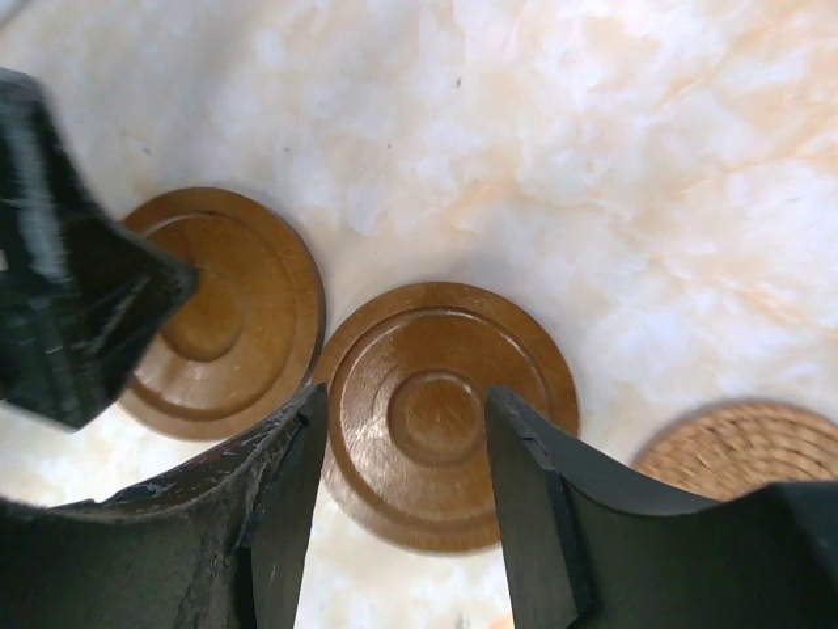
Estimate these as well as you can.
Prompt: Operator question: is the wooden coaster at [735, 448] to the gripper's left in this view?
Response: no

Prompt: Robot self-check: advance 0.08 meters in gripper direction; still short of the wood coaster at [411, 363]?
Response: no

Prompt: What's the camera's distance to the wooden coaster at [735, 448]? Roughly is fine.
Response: 0.19 meters

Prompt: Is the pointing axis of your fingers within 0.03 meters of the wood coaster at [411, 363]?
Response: no

